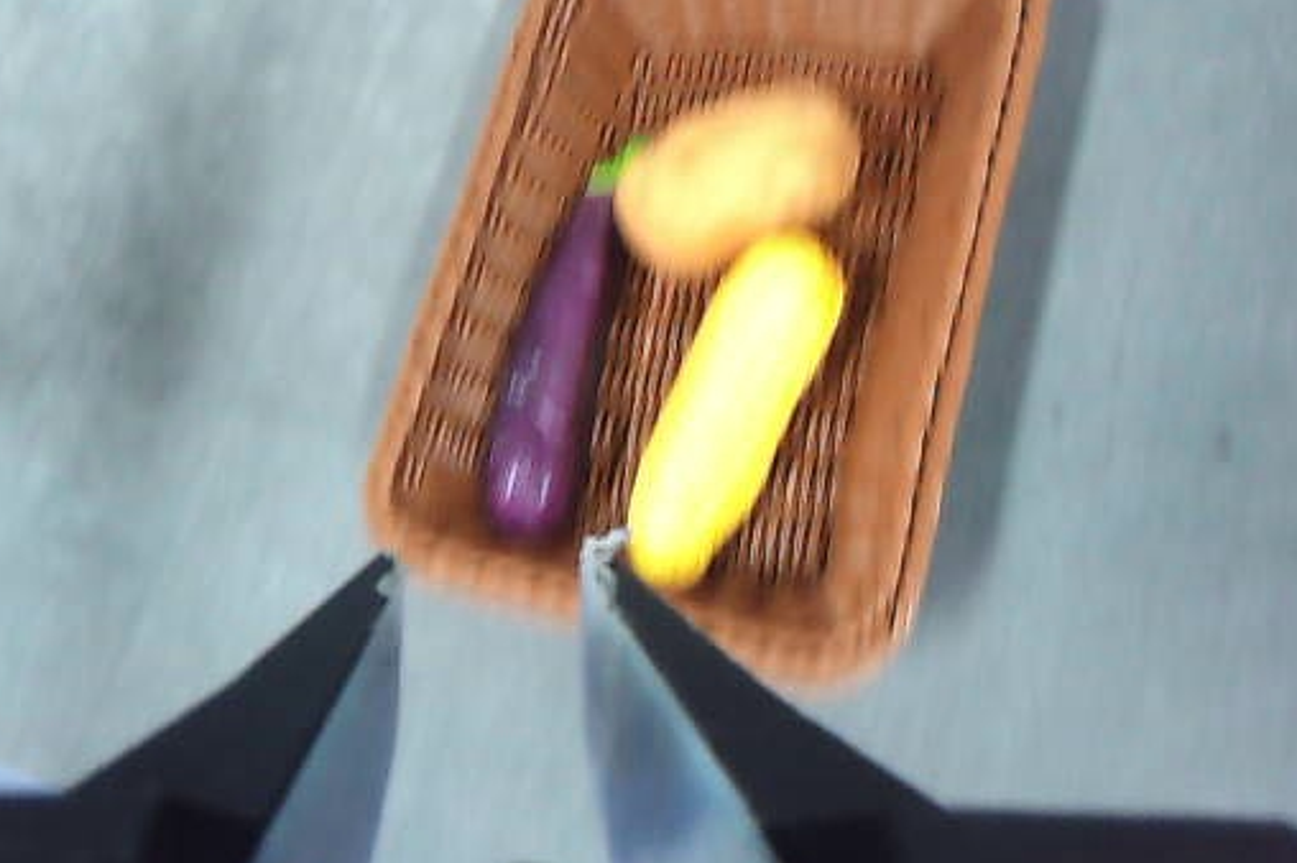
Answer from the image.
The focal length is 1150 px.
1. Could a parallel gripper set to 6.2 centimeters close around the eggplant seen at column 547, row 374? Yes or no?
yes
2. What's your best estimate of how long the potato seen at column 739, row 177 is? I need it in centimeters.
approx. 9.5 centimeters
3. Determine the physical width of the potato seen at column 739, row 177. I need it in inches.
approx. 2.2 inches
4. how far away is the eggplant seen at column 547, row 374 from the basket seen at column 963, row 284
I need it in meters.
approx. 0.147 meters
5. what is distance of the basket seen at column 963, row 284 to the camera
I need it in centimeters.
approx. 38.7 centimeters
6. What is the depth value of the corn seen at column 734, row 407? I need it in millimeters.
approx. 404 millimeters
